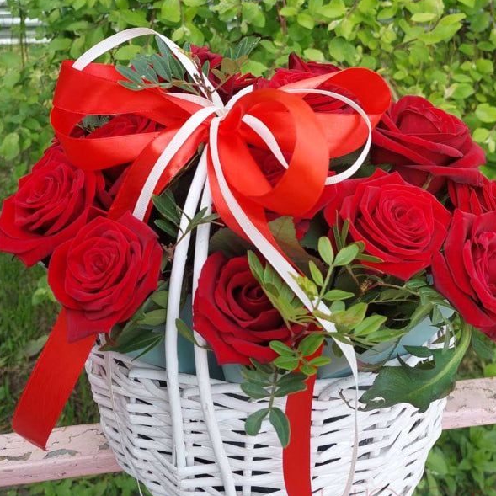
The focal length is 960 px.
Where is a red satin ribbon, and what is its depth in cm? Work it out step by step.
Position in the image: (246, 186)
Endpoints: (43, 445), (246, 95)
Size in the image = √((246 - 43)² + (445 - 95)²) = 405 px
Physical size ≈ 28.5 cm
Distance from the camera = focal length · physical size / size in the image = 960 · 28.5 / 405 = 67.6 cm
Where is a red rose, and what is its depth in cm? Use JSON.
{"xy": [488, 274], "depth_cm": 64.3}
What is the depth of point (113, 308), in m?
0.62
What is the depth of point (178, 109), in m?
0.74
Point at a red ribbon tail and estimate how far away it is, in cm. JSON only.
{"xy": [302, 471], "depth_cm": 65.5}
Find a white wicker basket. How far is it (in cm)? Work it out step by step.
Position in the image: (254, 465)
Endpoints: (102, 426), (419, 477)
Size in the image = √((419 - 102)² + (477 - 426)²) = 321 px
Physical size ≈ 23.5 cm
Distance from the camera = focal length · physical size / size in the image = 960 · 23.5 / 321 = 70.3 cm
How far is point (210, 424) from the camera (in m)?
0.65
